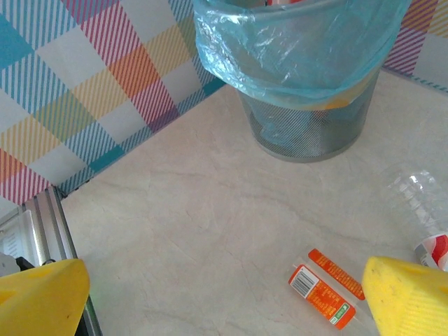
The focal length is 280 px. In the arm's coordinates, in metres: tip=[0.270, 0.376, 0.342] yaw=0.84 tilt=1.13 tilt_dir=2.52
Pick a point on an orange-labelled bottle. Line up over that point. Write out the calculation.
Orange-labelled bottle: at (325, 290)
Going straight down, the gripper lands: below the image
Error right in the image ≈ 0.057 m
Error up in the image ≈ 0.054 m
Image right, in the arm's axes = (cos(yaw), sin(yaw)) = (cos(0.84), sin(0.84)) = (0.667, 0.745)
Image up, in the arm's axes = (-sin(yaw), cos(yaw)) = (-0.745, 0.667)
Move = error right · image right + error up · image up = 0.057 · (0.667, 0.745) + 0.054 · (-0.745, 0.667) = (-0.002, 0.078) m
Target = tip + move = (0.270, 0.376) + (-0.002, 0.078) = (0.268, 0.454) m
Length of the move = √((-0.002)² + 0.078²) = 0.078 m
Lined up before the move (within 0.02 m)? 0.078 ≥ 0.02, so no
